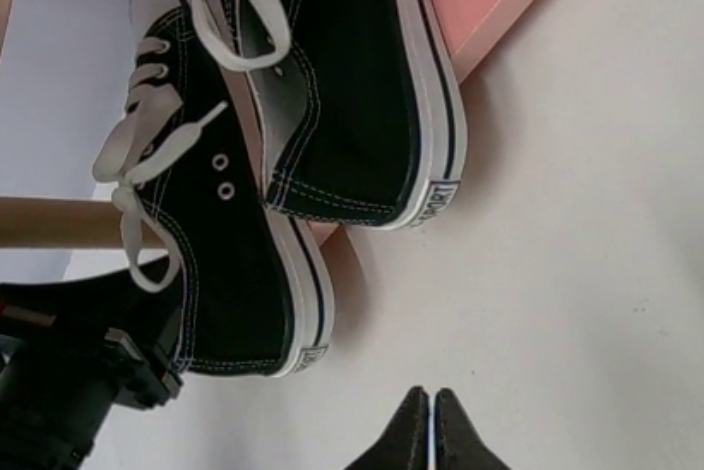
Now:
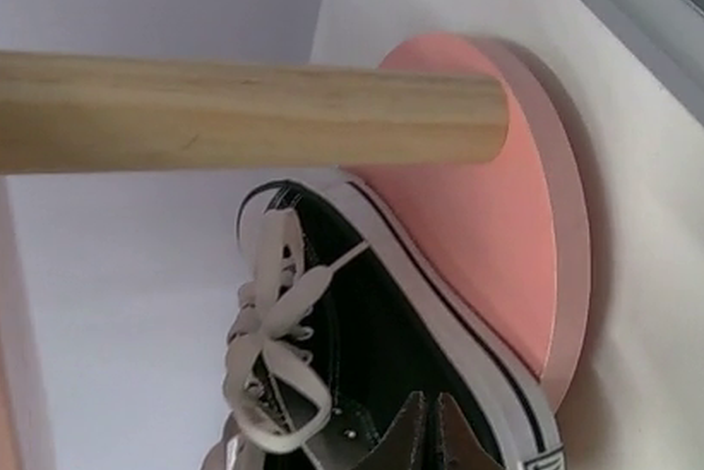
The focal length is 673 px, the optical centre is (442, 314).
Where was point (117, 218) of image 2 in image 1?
out of view
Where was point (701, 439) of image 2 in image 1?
out of view
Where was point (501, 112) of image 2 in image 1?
out of view
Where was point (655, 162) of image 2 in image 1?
out of view
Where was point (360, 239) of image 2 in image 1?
out of view
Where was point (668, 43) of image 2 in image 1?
out of view
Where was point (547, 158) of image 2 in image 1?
out of view
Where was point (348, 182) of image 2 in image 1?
out of view
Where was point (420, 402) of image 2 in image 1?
on the gripper
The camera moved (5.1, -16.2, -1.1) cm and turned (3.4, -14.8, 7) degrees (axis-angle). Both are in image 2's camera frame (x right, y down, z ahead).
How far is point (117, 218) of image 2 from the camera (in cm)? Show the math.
In image 1: out of view, so can't triangulate
Depth ~ 52.0 cm
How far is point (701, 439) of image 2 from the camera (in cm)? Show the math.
In image 1: out of view, so can't triangulate
Depth ~ 21.0 cm
